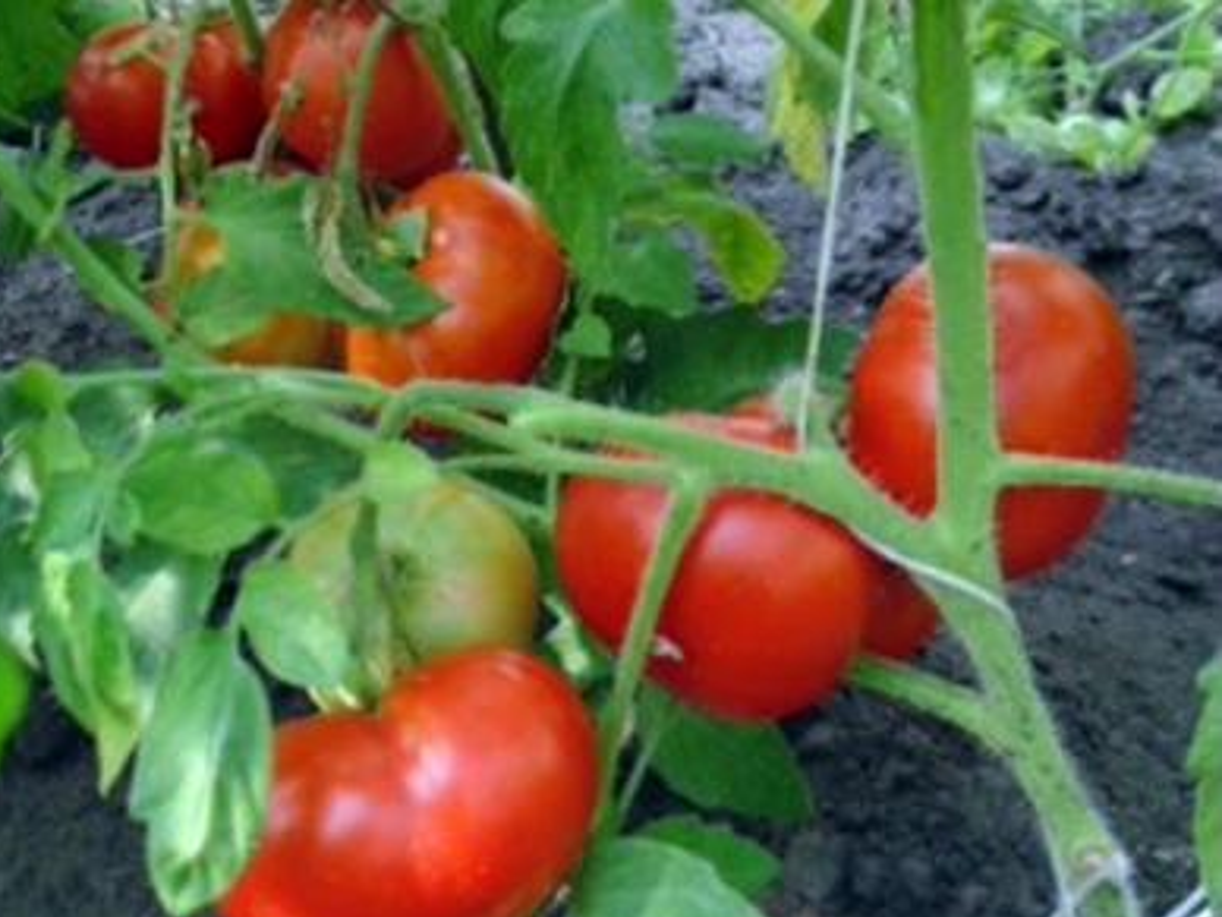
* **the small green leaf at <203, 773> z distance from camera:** 69.2 cm.
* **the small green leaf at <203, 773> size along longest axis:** 5.4 cm.
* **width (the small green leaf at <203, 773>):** 2.5 cm.
